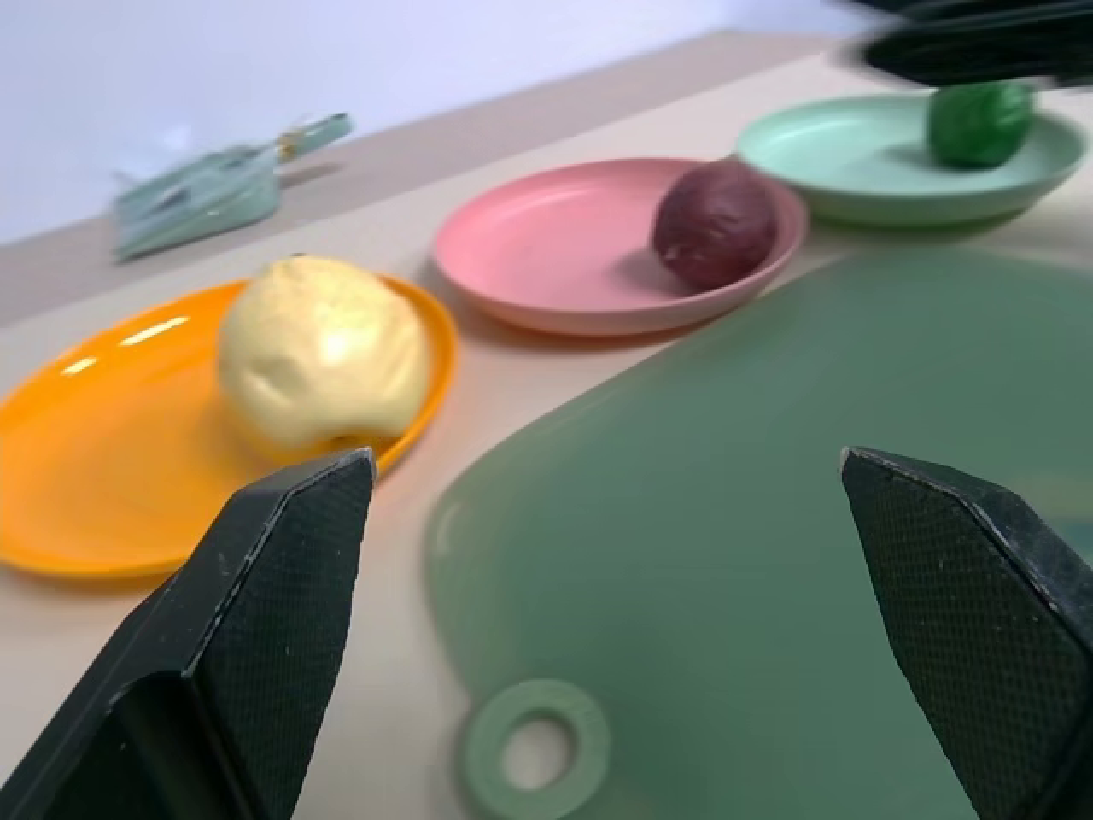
Is the mint green plate @ column 851, row 152 sitting left or right of the pale yellow fruit @ column 325, row 359 in the photo?
[A] left
[B] right
B
From what you can see on screen, is the green fruit @ column 981, row 123 up or down from the pale yellow fruit @ column 325, row 359?
[A] up
[B] down
A
Judging by the photo, is the green fruit @ column 981, row 123 more to the left or more to the right than the pale yellow fruit @ column 325, row 359?
[A] right
[B] left
A
Does the pale yellow fruit @ column 325, row 359 have a width smaller than 100 mm?
[A] Yes
[B] No
A
Which way in the image, up or down, should the robot move the mint green plate @ column 851, row 152 to put it at the pale yellow fruit @ column 325, row 359?
[A] up
[B] down
B
i need to know: does the pale yellow fruit @ column 325, row 359 go farther from the camera or closer to the camera when it's moved to the green fruit @ column 981, row 123?
[A] farther
[B] closer
A
The pale yellow fruit @ column 325, row 359 is staying where it is; to get the mint green plate @ column 851, row 152 there, must it go farther from the camera or closer to it?
[A] farther
[B] closer
B
